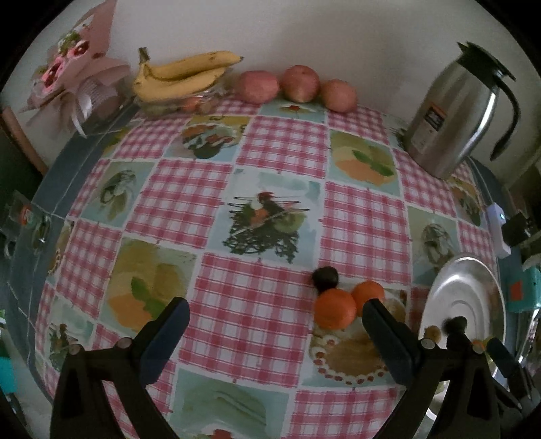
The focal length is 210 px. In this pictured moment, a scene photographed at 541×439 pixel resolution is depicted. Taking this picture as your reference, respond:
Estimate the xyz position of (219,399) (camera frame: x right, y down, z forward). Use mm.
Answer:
(-53, 160, 154)

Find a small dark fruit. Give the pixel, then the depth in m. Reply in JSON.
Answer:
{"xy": [325, 276], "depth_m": 0.191}

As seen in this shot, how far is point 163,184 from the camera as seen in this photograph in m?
0.251

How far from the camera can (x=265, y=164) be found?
0.267 metres

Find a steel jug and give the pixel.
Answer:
(453, 111)

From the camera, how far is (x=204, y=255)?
8.50 inches

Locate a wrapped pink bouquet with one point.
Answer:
(74, 78)

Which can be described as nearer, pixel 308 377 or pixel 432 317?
pixel 308 377

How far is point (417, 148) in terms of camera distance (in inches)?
11.06

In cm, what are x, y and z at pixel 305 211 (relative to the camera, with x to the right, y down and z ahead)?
(3.7, -3.1, 24.1)

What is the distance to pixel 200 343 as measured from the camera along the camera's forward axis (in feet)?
0.586

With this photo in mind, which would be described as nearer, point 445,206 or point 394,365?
point 394,365

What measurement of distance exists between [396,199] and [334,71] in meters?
0.286

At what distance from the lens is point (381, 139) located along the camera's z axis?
1.012 feet

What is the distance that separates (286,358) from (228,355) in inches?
2.23

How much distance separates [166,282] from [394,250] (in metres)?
0.269

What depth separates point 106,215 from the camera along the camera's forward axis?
229mm

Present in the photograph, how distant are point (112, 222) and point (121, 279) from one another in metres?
0.089

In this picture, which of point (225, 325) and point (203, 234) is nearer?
point (225, 325)

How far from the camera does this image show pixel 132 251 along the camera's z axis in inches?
8.35
